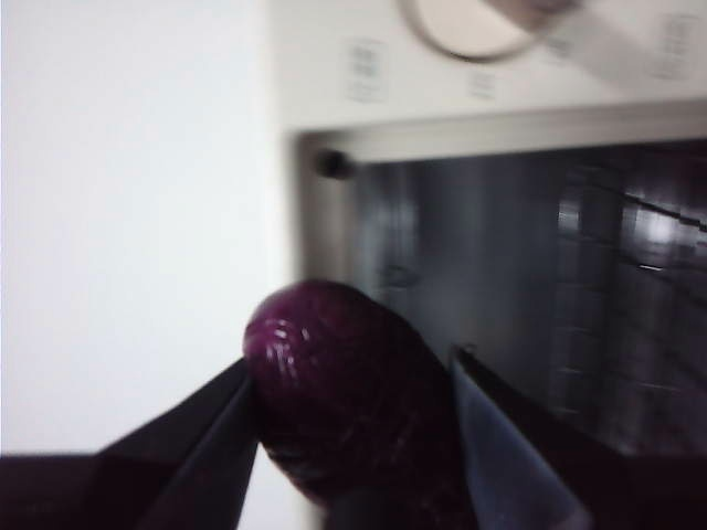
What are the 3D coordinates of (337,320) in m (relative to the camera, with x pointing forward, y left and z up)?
(0.103, 0.005, -0.012)

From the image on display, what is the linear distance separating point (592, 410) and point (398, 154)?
249 millimetres

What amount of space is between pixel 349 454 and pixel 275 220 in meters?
0.065

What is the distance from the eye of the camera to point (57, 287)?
1.166 ft

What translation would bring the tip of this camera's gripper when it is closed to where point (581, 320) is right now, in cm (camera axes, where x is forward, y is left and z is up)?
(16.1, -12.9, -0.8)

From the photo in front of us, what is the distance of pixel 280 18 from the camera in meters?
0.120

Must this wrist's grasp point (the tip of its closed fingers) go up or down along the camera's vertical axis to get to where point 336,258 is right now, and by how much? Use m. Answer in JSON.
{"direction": "up", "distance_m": 0.027}

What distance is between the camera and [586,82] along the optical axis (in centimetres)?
11.9

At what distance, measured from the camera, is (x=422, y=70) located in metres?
0.121

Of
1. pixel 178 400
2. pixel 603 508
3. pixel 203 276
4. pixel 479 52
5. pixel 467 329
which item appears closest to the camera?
pixel 603 508

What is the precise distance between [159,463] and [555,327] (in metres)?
0.268

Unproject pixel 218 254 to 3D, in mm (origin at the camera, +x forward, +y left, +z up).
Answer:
(337, 97, 6)

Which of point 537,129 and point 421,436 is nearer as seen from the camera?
point 421,436

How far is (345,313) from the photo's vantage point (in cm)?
10.5

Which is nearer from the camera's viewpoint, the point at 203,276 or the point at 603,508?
the point at 603,508

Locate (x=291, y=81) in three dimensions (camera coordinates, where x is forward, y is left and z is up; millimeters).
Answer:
(125, 18, 46)

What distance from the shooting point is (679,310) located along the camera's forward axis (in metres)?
0.270

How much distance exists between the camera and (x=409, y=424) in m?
0.104

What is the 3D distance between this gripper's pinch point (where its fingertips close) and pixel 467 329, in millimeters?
187

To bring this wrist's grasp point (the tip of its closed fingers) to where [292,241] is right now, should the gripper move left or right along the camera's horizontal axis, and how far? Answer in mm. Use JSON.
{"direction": "left", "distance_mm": 19}

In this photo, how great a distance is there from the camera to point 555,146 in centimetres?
12.8

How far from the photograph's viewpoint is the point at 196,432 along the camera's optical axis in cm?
8.7

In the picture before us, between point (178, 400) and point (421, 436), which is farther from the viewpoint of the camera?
point (178, 400)

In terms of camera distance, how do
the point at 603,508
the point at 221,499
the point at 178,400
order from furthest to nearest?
the point at 178,400 → the point at 221,499 → the point at 603,508

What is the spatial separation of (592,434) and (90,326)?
346mm
